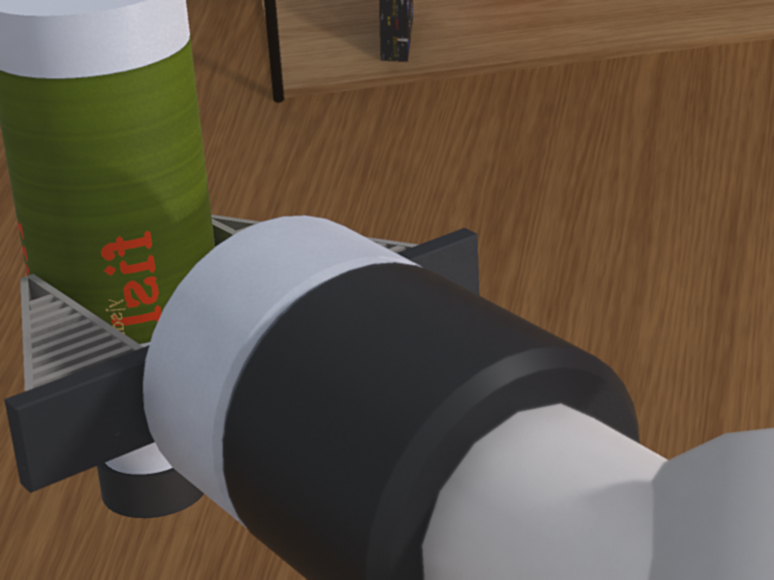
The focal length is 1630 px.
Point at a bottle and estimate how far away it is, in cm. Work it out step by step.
Position in the image: (108, 179)
Edges: (10, 180), (204, 157)
Span in pixels = sqrt((204 - 10)**2 + (180 - 157)**2) = 195 px
True span ~ 4.8 cm
Distance from the camera = focal length * true span / span in pixels = 1630 * 4.8 / 195 = 40.1 cm
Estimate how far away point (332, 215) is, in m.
1.977
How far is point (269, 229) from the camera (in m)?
0.353
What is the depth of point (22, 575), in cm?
166.0
